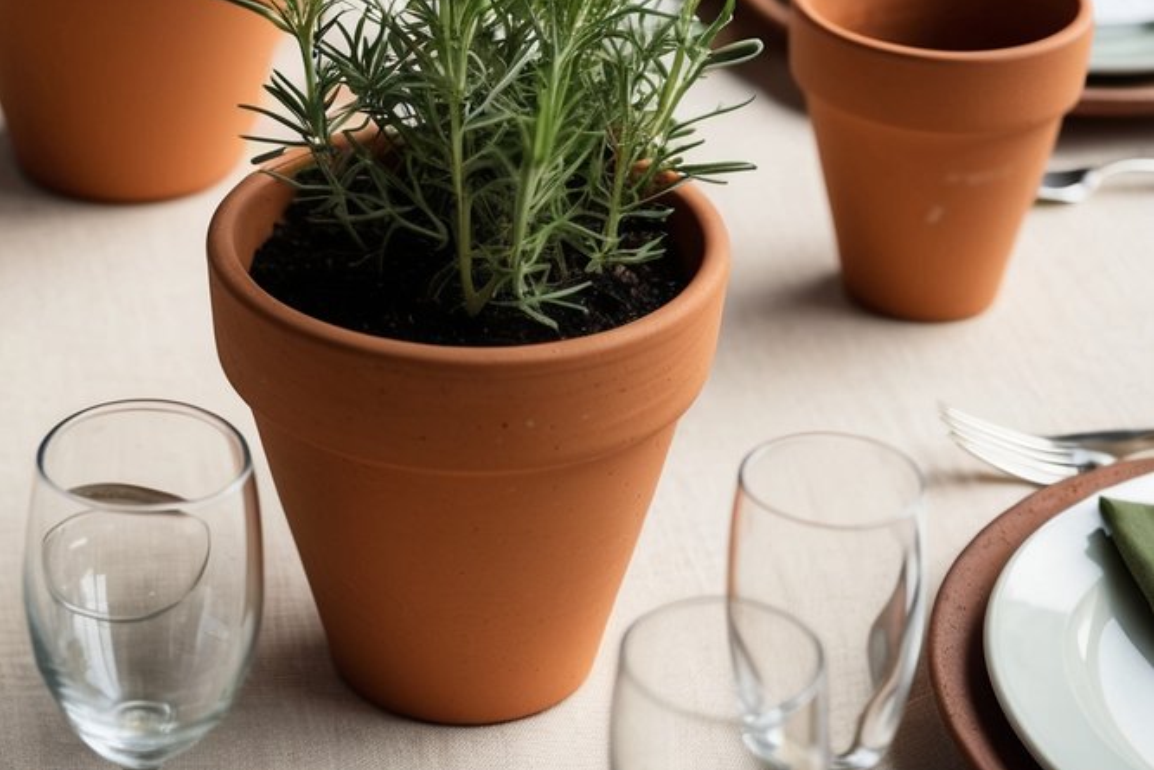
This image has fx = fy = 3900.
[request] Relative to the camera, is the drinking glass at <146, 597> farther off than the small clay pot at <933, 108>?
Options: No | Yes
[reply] No
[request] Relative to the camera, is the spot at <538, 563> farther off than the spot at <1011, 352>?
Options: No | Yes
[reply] No
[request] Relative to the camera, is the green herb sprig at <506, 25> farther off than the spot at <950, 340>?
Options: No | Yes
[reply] No
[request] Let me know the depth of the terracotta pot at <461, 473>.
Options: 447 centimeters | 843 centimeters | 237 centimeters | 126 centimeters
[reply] 126 centimeters
